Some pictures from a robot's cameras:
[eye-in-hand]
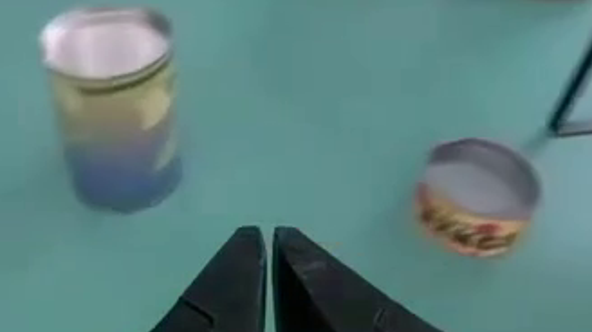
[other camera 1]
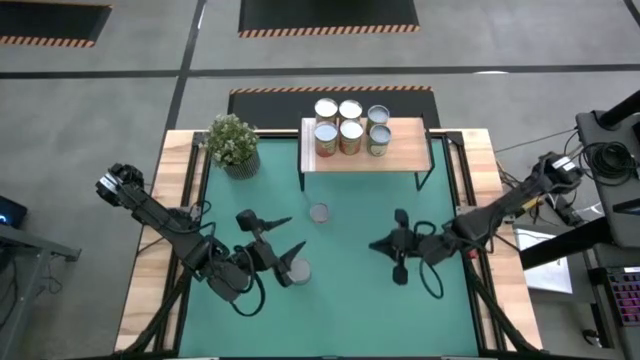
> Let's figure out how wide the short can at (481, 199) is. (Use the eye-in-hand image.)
approximately 0.057 meters
